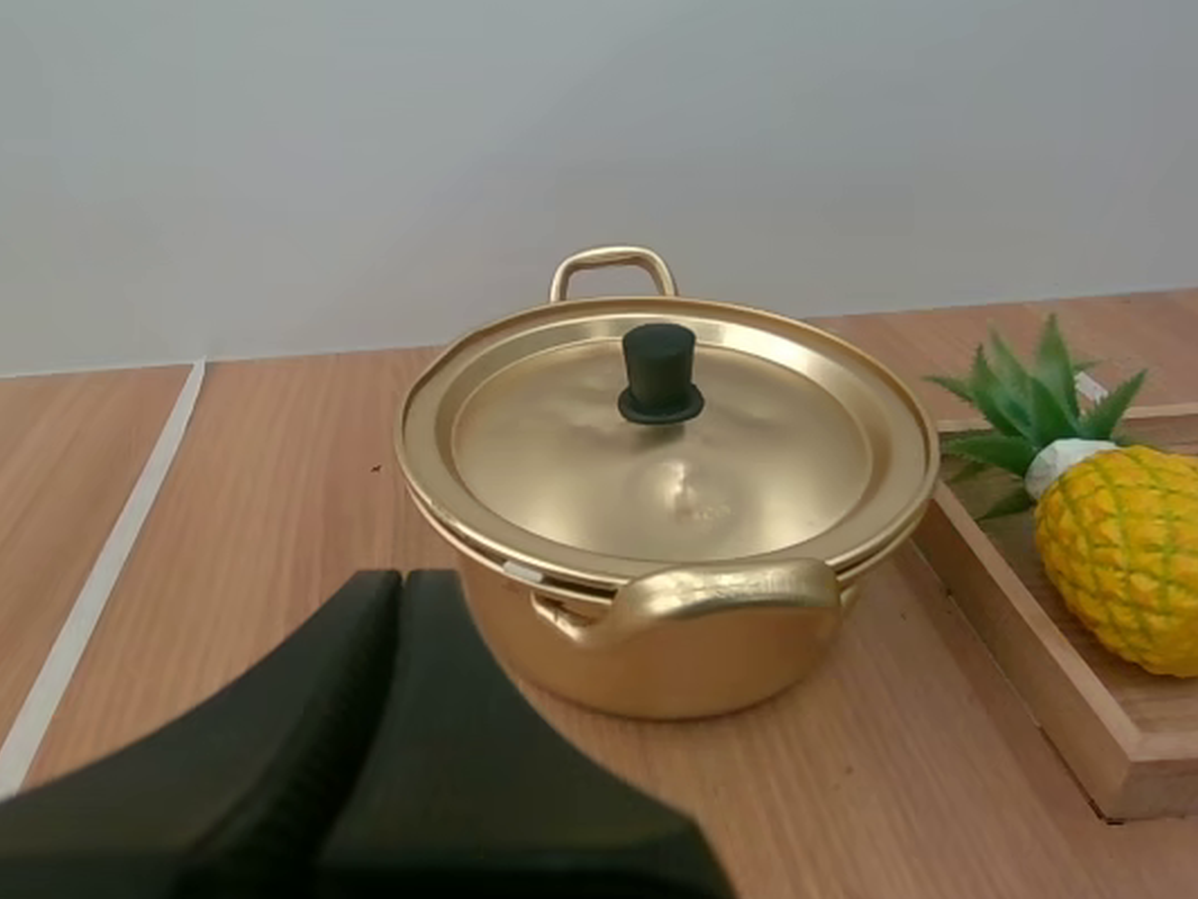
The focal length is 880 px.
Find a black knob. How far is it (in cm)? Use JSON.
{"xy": [659, 396], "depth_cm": 27.3}
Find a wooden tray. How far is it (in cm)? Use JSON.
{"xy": [1124, 727], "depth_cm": 22.9}
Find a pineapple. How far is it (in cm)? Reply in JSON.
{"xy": [1120, 509], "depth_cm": 25.1}
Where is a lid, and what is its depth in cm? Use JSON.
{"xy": [610, 441], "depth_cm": 27.2}
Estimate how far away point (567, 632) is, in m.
0.233
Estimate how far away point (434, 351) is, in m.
0.489
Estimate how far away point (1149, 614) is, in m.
0.239
